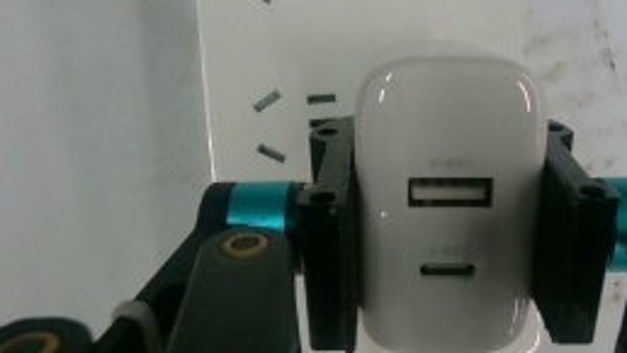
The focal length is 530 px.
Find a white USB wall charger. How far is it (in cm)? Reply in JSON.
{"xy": [448, 122], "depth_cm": 9.3}
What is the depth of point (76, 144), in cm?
16.3
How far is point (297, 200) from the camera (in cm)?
8.3
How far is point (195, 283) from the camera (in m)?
0.067
